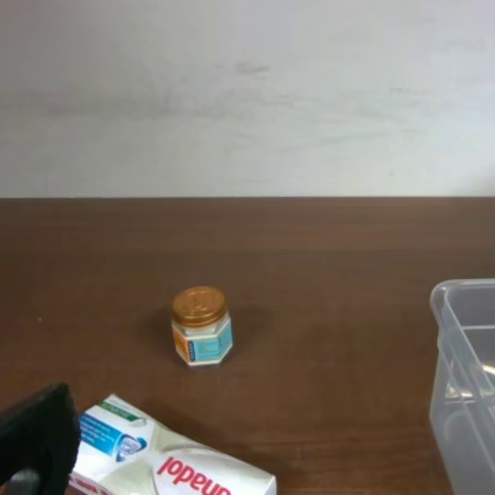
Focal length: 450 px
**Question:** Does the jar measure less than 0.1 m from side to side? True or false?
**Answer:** true

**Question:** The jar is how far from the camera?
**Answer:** approx. 0.323 m

